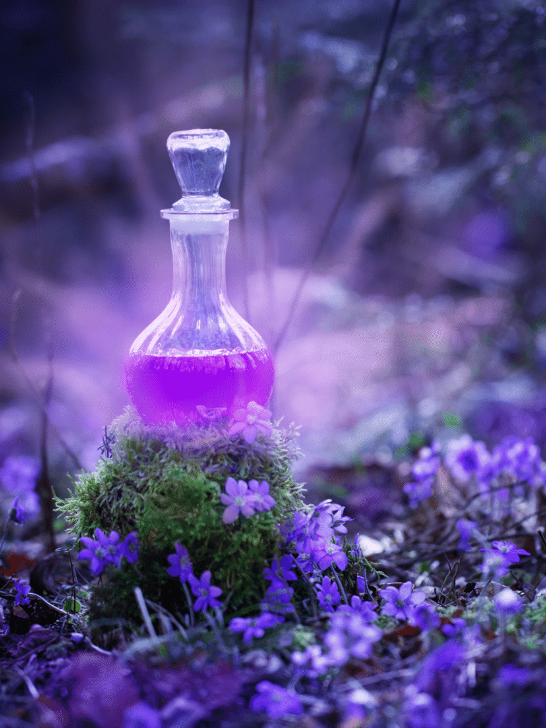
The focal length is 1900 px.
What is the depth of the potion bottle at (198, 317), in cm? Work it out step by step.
Edges: (174, 132), (228, 415)
Physical size ≈ 18.7 cm
Size in pixels = √((228 − 174)² + (415 − 132)²) = 288 px
Depth = focal length × physical size ÷ size in pixels = 1900 × 18.7 ÷ 288 = 123.4 cm
